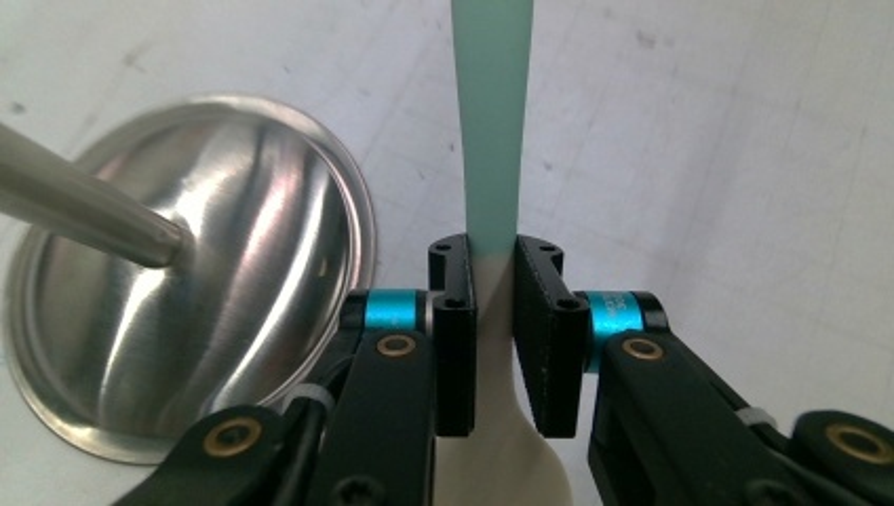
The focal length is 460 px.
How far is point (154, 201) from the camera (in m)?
0.179
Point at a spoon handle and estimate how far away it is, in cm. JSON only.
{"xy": [53, 197], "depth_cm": 11.6}
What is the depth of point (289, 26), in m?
0.212
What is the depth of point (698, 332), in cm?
15.6
